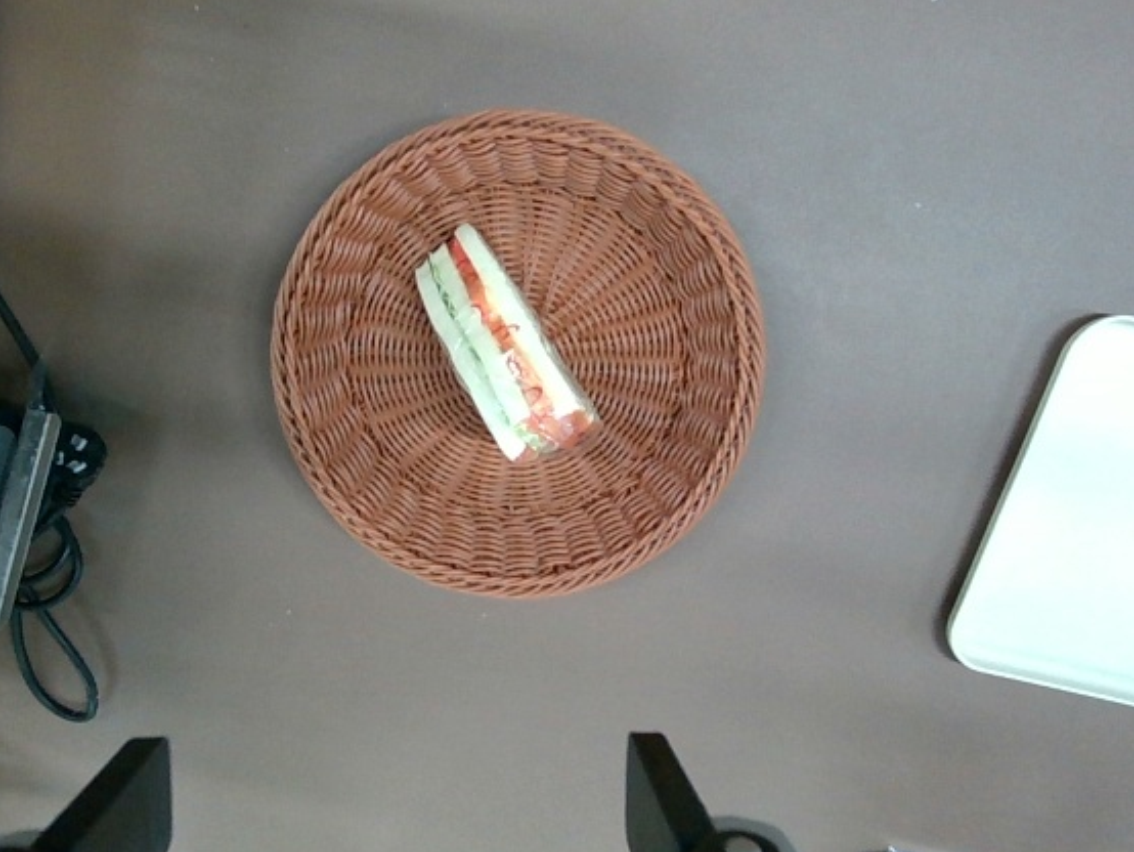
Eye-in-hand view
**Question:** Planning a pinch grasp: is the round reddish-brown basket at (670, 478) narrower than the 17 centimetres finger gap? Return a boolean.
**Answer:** false

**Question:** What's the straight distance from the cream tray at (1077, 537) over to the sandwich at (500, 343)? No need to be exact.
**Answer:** 44 centimetres

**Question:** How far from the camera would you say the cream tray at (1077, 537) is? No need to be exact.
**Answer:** 55 centimetres

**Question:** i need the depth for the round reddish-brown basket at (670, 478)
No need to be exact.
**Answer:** 52 centimetres

